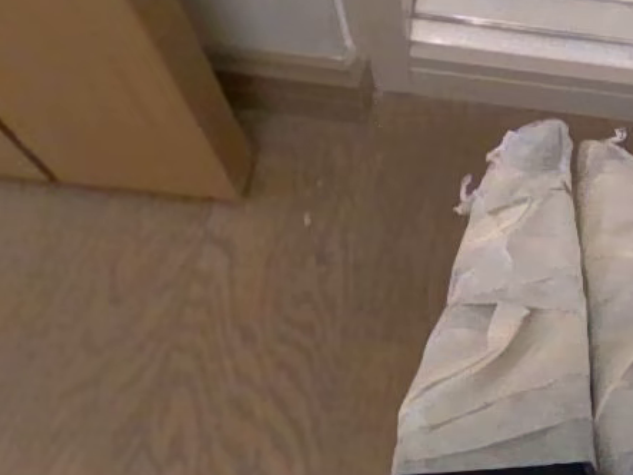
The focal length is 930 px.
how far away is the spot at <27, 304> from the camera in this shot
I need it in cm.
Somewhere near 81.2 cm.

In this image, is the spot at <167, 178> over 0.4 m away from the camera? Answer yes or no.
yes

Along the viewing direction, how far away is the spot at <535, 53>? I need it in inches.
29.7 in or so.

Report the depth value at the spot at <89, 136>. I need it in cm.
I'd estimate 71.9 cm.

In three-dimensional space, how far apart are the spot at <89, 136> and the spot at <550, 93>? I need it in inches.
roughly 14.8 in

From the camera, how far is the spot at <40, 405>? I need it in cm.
It's about 77.9 cm away.

